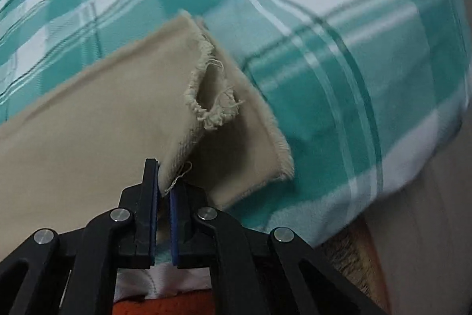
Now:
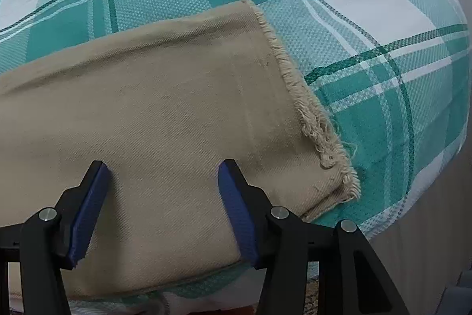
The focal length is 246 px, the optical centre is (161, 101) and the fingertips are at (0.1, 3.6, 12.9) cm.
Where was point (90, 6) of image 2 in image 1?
[83, 47]
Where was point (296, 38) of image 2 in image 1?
[235, 33]
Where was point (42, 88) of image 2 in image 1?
[47, 111]
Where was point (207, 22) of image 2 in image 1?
[150, 37]
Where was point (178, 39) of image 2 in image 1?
[131, 54]
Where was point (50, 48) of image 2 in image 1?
[55, 84]
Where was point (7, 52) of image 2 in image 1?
[27, 93]
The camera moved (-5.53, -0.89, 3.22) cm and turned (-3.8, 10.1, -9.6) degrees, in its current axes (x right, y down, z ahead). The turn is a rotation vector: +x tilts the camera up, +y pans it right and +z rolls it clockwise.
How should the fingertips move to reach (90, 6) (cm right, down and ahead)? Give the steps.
Same point in image 1: (83, 47)
Lens distortion: large, but it has little effect on this depth
With the camera's turn undone = (83, 47) rotated by (3.8, -10.1, 9.6) degrees = (43, 8)
Parallax in x = 43 - 90 = -47 px
Pixels from centre = 43 - 161 = -118 px
Depth = (focal length · move right - pixels from centre · move ahead) / parallax = (246 · (-5.53) - (-118) · 3.22) / (-47) = (-1360.38 - (-379.96)) / (-47) = -980.42 / (-47) = 20.9 cm
Right of the camera ≈ -6.6 cm
Down from the camera ≈ -8.8 cm
From the fingertips = (right, down, depth) - fingertips = (-6.6, -8.8, 20.9) - (0.1, 3.6, 12.9) = (-6.7, -12.4, 8.0) cm
Would closing now pinch that exact spot? no
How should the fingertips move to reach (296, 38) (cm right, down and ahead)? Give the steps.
Same point in image 1: (235, 33)
Lens distortion: too large to triangulate
Estimated depth ≈ 14.0 cm
Right of the camera ≈ 8.9 cm
Down from the camera ≈ -4.2 cm
From the fingertips = (right, down, depth) - fingertips = (8.9, -4.2, 14.0) - (0.1, 3.6, 12.9) = (8.8, -7.8, 1.1) cm
Would closing now pinch that exact spot? no
